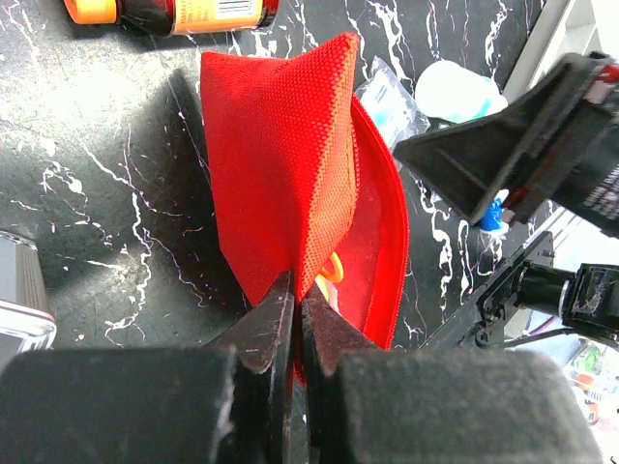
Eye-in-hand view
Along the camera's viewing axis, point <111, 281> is 21.0 cm out.
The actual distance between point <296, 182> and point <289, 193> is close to 0.6 cm.
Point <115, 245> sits 20.8 cm from the camera.
